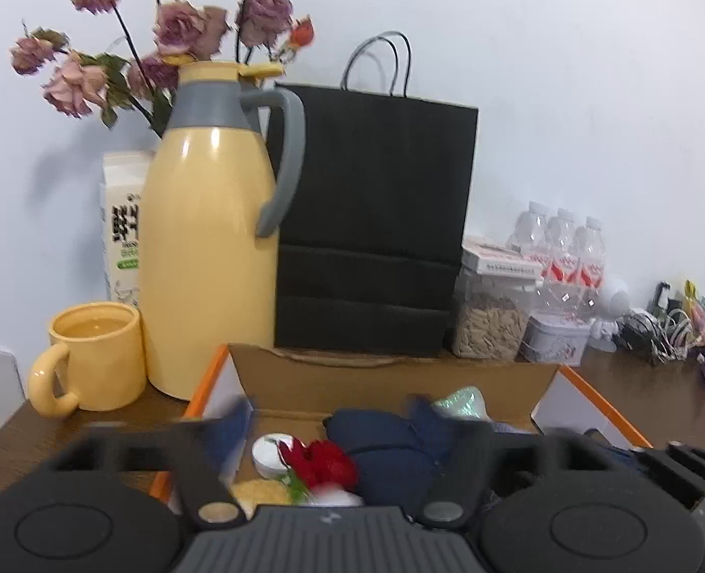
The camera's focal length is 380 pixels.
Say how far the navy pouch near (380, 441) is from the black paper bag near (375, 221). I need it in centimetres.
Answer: 27.3
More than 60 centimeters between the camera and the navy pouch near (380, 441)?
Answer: No
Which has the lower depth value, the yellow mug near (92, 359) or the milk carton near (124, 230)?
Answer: yellow mug
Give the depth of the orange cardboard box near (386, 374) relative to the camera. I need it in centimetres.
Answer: 32.5
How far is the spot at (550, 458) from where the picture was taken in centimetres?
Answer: 7.5
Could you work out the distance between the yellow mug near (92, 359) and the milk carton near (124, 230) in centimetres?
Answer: 15.6
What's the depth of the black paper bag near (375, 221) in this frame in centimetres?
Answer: 45.5
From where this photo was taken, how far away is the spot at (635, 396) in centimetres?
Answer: 42.6
